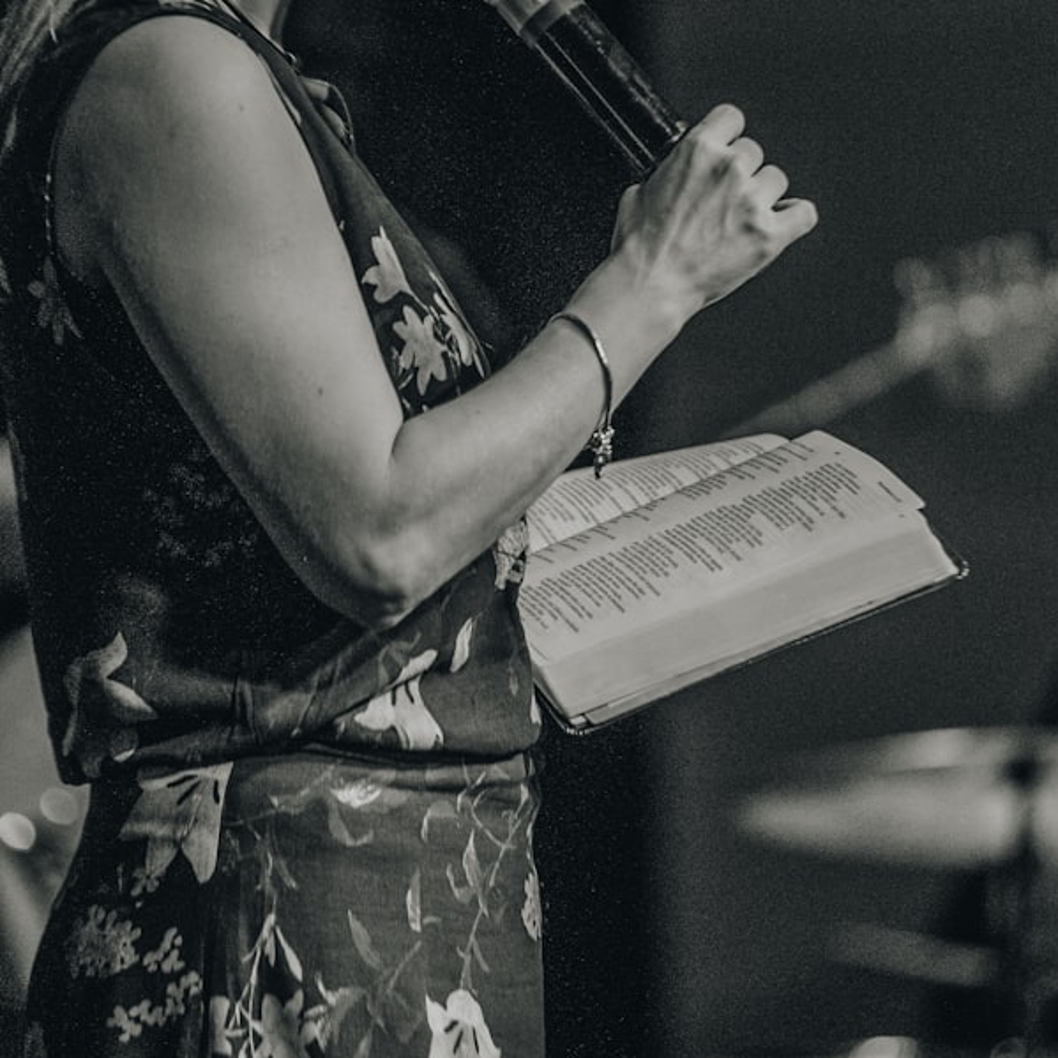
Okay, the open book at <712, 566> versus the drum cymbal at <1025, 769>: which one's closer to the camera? Pretty sure it's the open book.
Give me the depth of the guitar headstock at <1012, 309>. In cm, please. It's about 214.5 cm away.
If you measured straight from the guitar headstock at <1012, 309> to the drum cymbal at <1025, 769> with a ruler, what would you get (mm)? Close to 371 mm.
